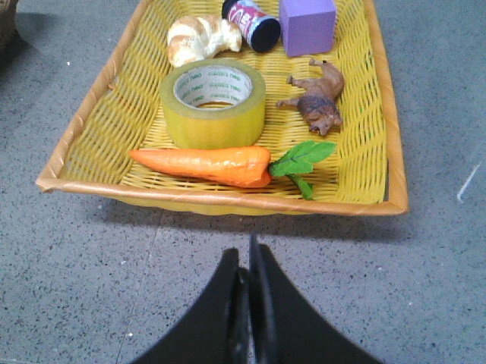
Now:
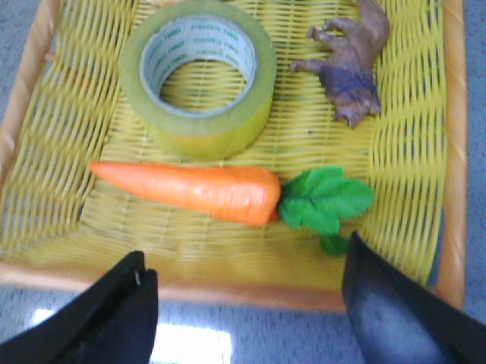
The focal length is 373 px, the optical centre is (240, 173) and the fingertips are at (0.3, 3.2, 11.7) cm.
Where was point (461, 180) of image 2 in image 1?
[397, 137]
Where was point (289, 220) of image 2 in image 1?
[277, 173]
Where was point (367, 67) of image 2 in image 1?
[329, 97]
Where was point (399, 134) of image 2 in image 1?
[355, 131]
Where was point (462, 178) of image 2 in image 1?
[398, 136]
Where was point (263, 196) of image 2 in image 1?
[257, 156]
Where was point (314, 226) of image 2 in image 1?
[294, 171]
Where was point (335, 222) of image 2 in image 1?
[310, 165]
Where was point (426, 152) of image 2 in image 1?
[373, 132]
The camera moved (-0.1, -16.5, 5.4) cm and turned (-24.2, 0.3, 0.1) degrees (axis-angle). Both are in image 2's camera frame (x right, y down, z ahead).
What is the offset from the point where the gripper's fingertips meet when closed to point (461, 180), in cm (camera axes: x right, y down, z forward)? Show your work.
Same point in image 1: (397, 137)
Lens distortion: small
Corrected for the turn = (397, 137) rotated by (24.2, -0.3, -0.1) degrees = (417, -40)
Shift in y = -40 − 180 = -220 px
Pixels from centre = -40 − 173 = -213 px
Depth = (focal length × move down − pixels from centre × move ahead) / shift = (373 × (-16.5) − (-213) × 5.4) / (-220) = (-6154.5 − (-1150.2)) / (-220) = -5004.3 / (-220) = 22.7 cm
Right of the camera ≈ 13.3 cm
Down from the camera ≈ 0.4 cm
Offset = (right, down, depth) − fingertips = (13.3, 0.4, 22.7) − (0.3, 3.2, 11.7) = (13.0, -2.8, 11.0) cm
Between the fingers? no
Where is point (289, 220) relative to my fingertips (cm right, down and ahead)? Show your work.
Same point in image 1: (277, 173)
Lens distortion: small
Corrected for the turn = (277, 173) rotated by (24.2, -0.3, -0.1) degrees = (278, 5)
Shift in y = 5 − 220 = -215 px
Pixels from centre = 5 − 173 = -168 px
Depth = (focal length × move down − pixels from centre × move ahead) / shift = (373 × (-16.5) − (-168) × 5.4) / (-215) = (-6154.5 − (-907.2)) / (-215) = -5247.3 / (-215) = 24.4 cm
Right of the camera = (x − centre x) × depth / focal length = (289 − 240) × 24.4 / 373 = 3.2 cm
Down from the camera = (y − centre y) × depth / focal length = (220 − 173) × 24.4 / 373 = 3.1 cm
Offset = (right, down, depth) − fingertips = (3.2, 3.1, 24.4) − (0.3, 3.2, 11.7) = (2.9, -0.1, 12.7) cm
Between the fingers? no
